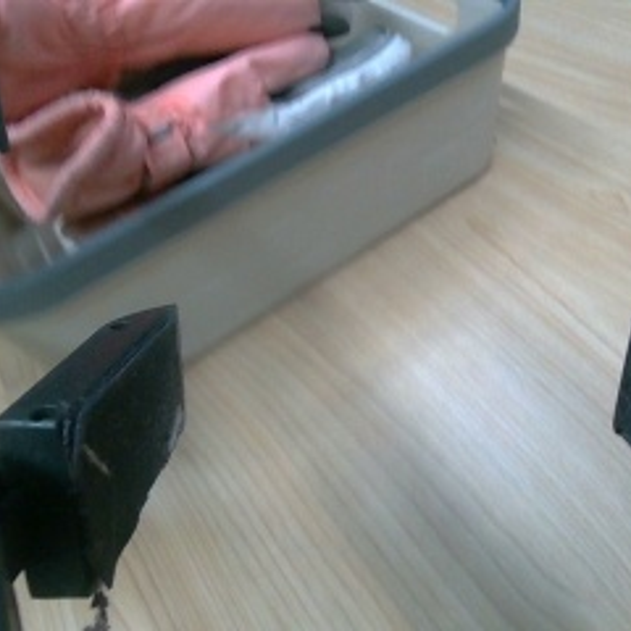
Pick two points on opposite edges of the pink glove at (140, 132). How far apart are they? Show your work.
True size ~ 15.2 cm
Endpoints: (9, 182), (324, 64)
Size in the image = sqrt((324 - 9)**2 + (182 - 64)**2) = 336 px
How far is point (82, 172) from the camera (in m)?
0.22
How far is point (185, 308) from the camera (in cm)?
23.6
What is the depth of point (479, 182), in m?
0.30
